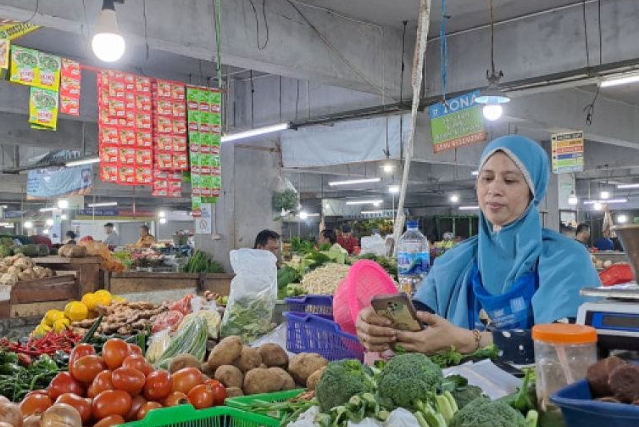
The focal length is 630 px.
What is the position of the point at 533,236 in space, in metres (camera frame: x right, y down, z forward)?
(0.98, 0.11, 2.92)

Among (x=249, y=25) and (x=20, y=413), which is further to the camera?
(x=249, y=25)

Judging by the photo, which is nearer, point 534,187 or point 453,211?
point 534,187

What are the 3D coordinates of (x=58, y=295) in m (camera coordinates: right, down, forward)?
(-3.01, 0.94, 7.10)

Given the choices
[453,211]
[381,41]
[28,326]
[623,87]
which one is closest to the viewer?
[28,326]

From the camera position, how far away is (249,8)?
7998 millimetres

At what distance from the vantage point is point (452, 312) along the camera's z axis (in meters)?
3.22

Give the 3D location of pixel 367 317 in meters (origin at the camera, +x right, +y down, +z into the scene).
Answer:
(0.18, 0.39, 2.35)

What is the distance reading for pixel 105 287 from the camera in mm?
7868

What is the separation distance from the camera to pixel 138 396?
289 centimetres

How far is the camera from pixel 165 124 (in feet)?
25.5

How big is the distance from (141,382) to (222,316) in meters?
1.78

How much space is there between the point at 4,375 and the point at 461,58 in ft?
27.4

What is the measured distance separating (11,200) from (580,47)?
105 feet

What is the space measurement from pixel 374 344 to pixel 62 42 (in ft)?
29.8

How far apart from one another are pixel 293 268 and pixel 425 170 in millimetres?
17766

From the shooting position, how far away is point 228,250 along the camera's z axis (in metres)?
12.3

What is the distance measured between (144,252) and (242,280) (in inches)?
424

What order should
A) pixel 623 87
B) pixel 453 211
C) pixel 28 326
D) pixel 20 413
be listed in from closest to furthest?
pixel 20 413 < pixel 28 326 < pixel 623 87 < pixel 453 211

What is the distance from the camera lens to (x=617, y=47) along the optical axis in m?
8.57

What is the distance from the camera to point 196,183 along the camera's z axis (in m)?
7.98

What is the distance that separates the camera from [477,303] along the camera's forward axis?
3.12 meters

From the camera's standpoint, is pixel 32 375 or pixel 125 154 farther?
pixel 125 154
